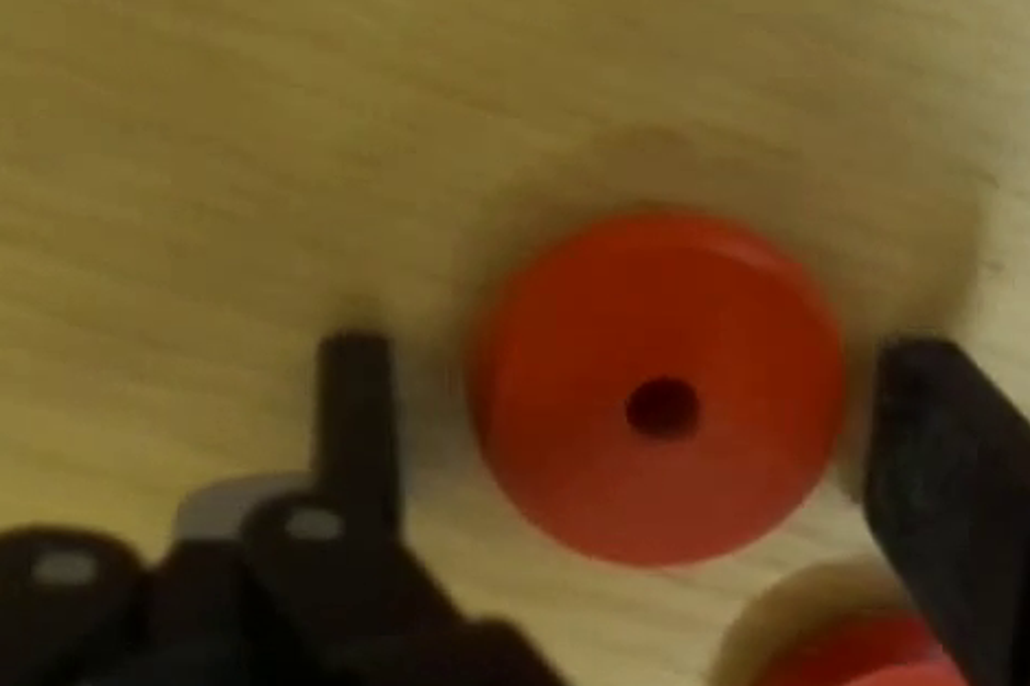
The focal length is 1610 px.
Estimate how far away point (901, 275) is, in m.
0.16
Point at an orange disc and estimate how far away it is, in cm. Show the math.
Location: (662, 340)
Endpoints: (472, 389), (844, 389)
Size in the image = 844 − 472 = 372 px
Real size ≈ 3.7 cm
Distance from the camera = focal length × real size ÷ size in the image = 1610 × 3.7 ÷ 372 = 16.0 cm
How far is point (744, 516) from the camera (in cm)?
16.3
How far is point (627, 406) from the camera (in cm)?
16.0
